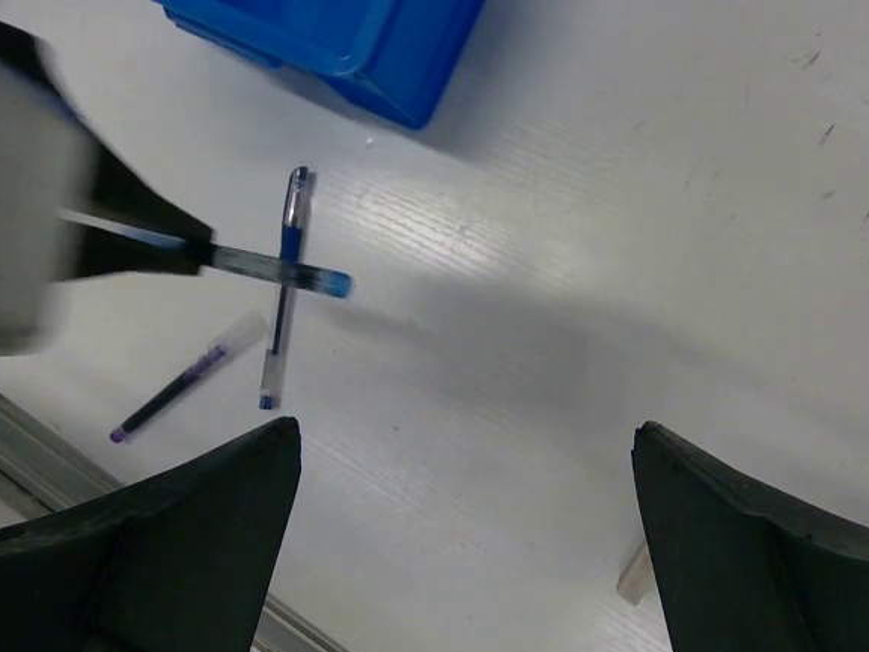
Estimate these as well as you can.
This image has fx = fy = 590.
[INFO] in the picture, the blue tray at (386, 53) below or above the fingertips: above
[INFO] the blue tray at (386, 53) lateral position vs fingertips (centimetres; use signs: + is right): -4
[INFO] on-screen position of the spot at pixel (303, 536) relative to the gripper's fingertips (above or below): below
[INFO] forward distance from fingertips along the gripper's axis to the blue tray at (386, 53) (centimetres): 20
